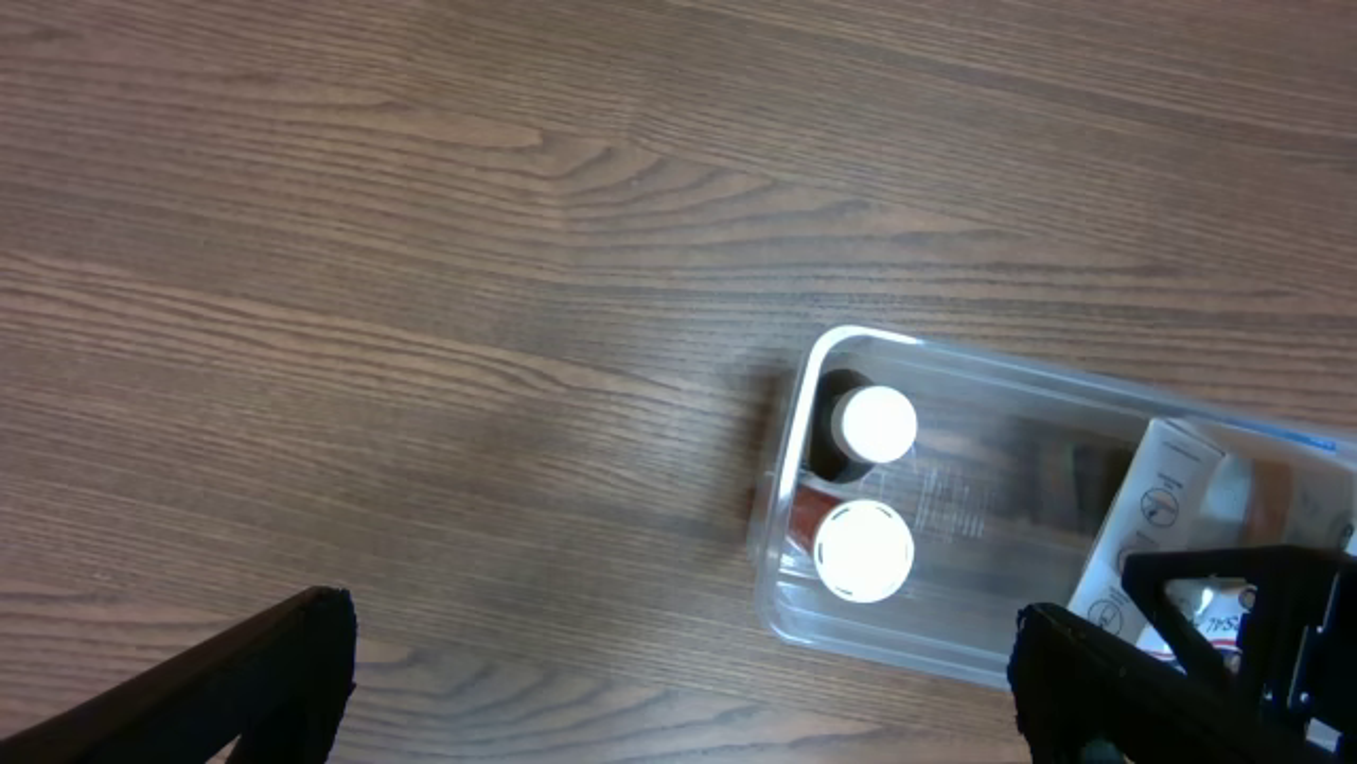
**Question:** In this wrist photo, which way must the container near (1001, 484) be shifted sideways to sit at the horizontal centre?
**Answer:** Left

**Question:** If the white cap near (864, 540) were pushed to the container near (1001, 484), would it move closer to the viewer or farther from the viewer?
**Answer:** Farther

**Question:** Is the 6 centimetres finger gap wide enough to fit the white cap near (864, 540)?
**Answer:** Yes

